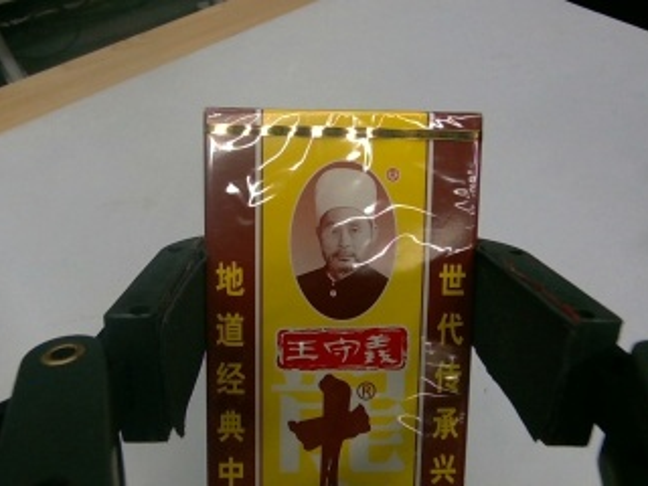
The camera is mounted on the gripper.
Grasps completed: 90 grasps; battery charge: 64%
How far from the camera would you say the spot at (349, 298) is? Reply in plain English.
The spot at (349, 298) lies at roughly 9.3 cm from the camera.
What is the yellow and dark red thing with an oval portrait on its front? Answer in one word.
Box
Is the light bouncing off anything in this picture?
Yes, bright glare shows on the shiny wrapping, especially near the top.
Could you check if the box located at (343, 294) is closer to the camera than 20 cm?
Yes.
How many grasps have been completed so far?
So far, 90 grasps have been completed.
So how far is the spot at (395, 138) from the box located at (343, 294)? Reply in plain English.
The distance of the spot at (395, 138) from the box located at (343, 294) is about 3.4 cm.
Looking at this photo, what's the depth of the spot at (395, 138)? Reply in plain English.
The spot at (395, 138) is at a depth of 9.2 cm.
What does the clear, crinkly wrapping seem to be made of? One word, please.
Plastic
